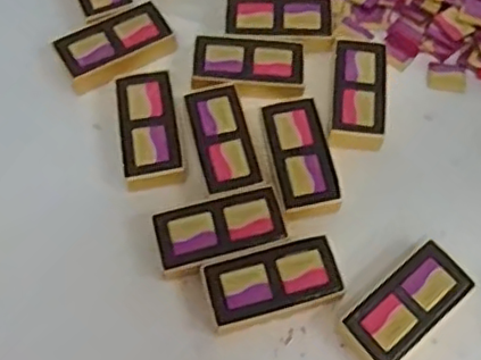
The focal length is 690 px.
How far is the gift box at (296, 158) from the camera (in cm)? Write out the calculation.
Edge pixels: (285, 101), (316, 214)
Physical size ~ 11.2 cm
Apparent size = sqrt((316 - 285)**2 + (214 - 101)**2) = 117 px
Distance from the camera = focal length * physical size / apparent size = 690 * 11.2 / 117 = 66.1 cm
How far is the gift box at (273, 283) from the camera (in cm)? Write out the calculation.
Edge pixels: (207, 300), (337, 265)
Physical size ~ 11.6 cm
Apparent size = sqrt((337 - 207)**2 + (300 - 265)**2) = 135 px
Distance from the camera = focal length * physical size / apparent size = 690 * 11.6 / 135 = 59.3 cm
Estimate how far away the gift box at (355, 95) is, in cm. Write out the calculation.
Edge pixels: (362, 41), (357, 148)
Physical size ~ 10.9 cm
Apparent size = sqrt((362 - 357)**2 + (148 - 41)**2) = 107 px
Distance from the camera = focal length * physical size / apparent size = 690 * 10.9 / 107 = 70.3 cm
